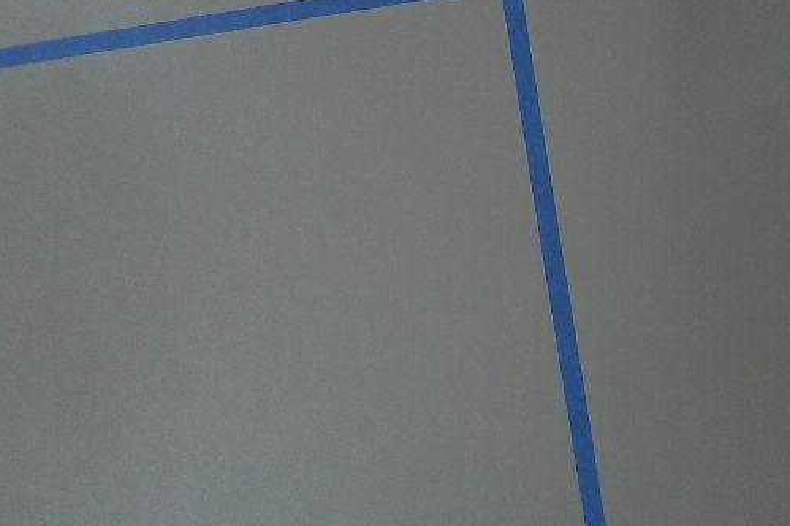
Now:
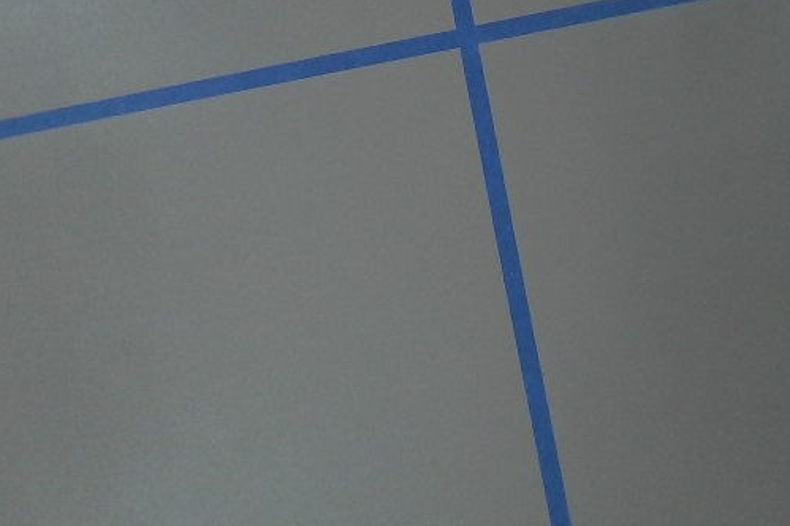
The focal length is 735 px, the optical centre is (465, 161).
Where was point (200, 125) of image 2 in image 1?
[220, 61]
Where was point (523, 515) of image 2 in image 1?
[549, 482]
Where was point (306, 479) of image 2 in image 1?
[322, 436]
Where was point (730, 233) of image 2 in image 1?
[779, 196]
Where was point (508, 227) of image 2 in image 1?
[545, 181]
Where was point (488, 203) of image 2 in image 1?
[524, 155]
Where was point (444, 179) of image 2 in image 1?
[478, 128]
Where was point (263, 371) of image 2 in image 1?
[281, 323]
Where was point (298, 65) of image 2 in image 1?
[327, 1]
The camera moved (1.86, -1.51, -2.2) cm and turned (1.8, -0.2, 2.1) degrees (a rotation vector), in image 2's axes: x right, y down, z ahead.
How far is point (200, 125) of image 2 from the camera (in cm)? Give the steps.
Match in image 1: (220, 61)
Lens distortion: small
Without the rotation = (220, 61) rotated by (-1.8, 0.2, -2.1) degrees = (221, 93)
Disparity in y = 93 - 125 = -32 px
Pixels from centre = 93 - 161 = -68 px
Depth = (focal length * move down - pixels from centre * move ahead) / disparity = (735 * (-1.51) - (-68) * (-2.2)) / (-32) = (-1109.85 - 149.6) / (-32) = -1259.45 / (-32) = 39.4 cm
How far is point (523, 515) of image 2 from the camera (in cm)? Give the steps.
Match in image 1: (549, 482)
Lens distortion: small
Without the rotation = (549, 482) rotated by (-1.8, 0.2, -2.1) degrees = (565, 507)
Disparity in x = 565 - 523 = 42 px
Pixels from centre = 565 - 465 = 100 px
Depth = (focal length * move right - pixels from centre * move ahead) / disparity = (735 * 1.86 - 100 * (-2.2)) / 42 = (1367.1 - (-220)) / 42 = 1587.1 / 42 = 37.8 cm
